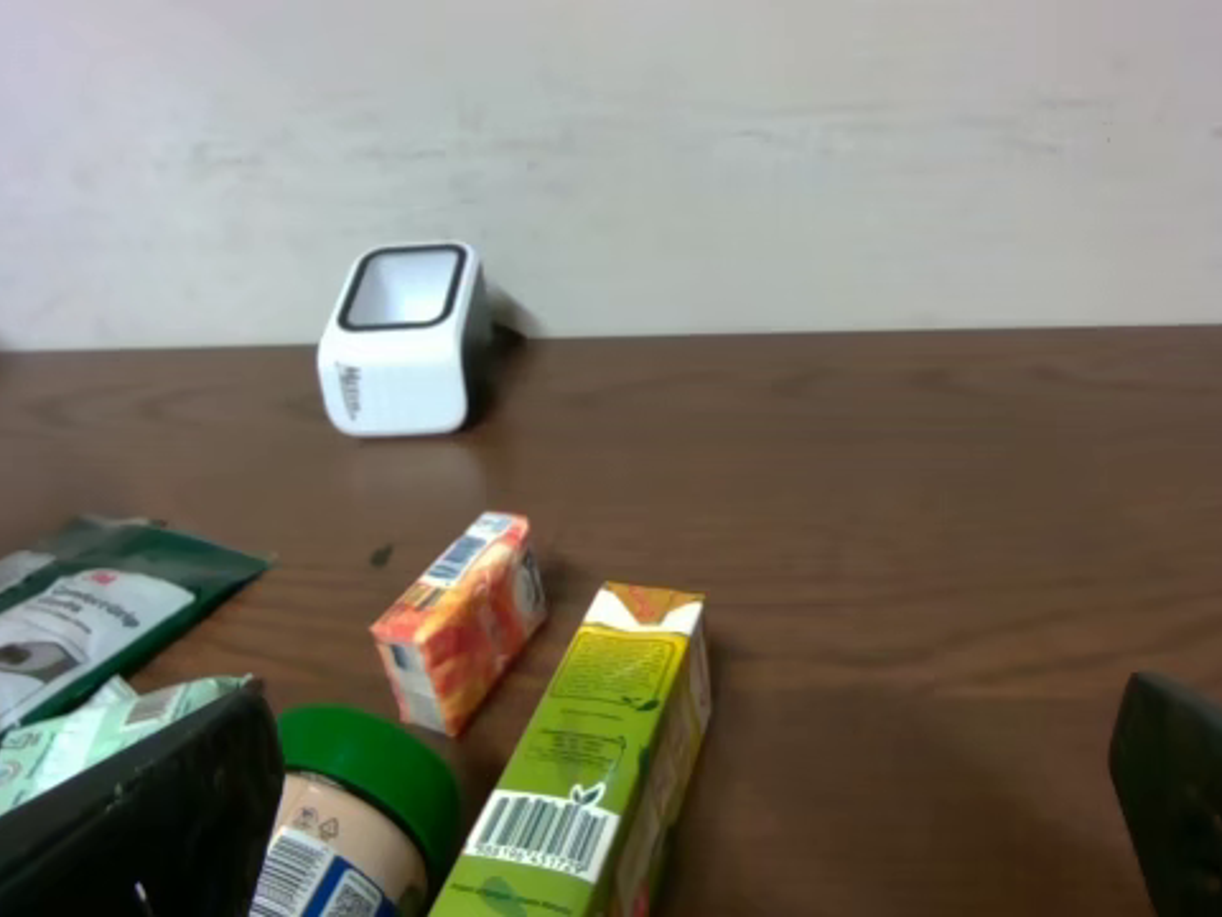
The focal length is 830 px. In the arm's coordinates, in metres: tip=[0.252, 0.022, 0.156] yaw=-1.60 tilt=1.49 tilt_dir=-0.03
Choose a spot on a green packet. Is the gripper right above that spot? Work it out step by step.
Green packet: at (24, 648)
Spot straight below the gripper: below the picture
Error right in the picture: about -0.283 m
Error up in the picture: about 0.188 m
Picture right, in the arm's axes = (cos(yaw), sin(yaw)) = (cos(-1.60), sin(-1.60)) = (-0.029, -1.000)
Picture up, in the arm's axes = (-sin(yaw), cos(yaw)) = (1.000, -0.029)
Move = error right * picture right + error up * picture up = -0.283 * (-0.029, -1.000) + 0.188 * (1.000, -0.029) = (0.196, 0.278) m
New position = tip + move = (0.252, 0.022) + (0.196, 0.278) = (0.448, 0.300) m
Length of the move = sqrt(0.196^2 + 0.278^2) = 0.340 m
Lined up (within 0.02 m)? 0.340 >= 0.02, so no
